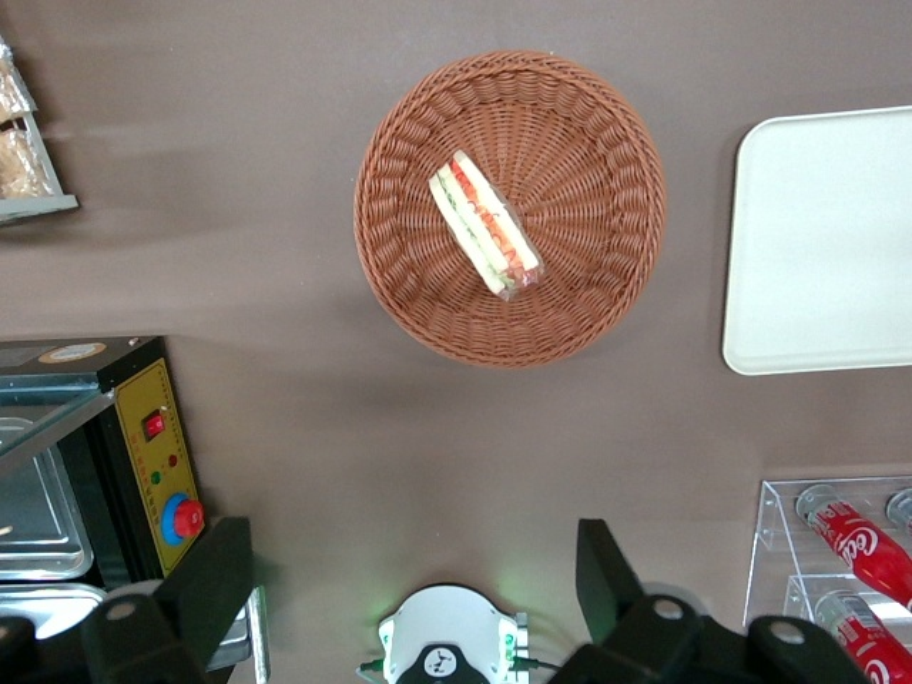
What's the actual width across the basket at (546, 128)? Report lengths in millimetres.
It measures about 287 millimetres.

Estimate the camera's range to the basket at (546, 128). Report lengths in millimetres.
530 millimetres.

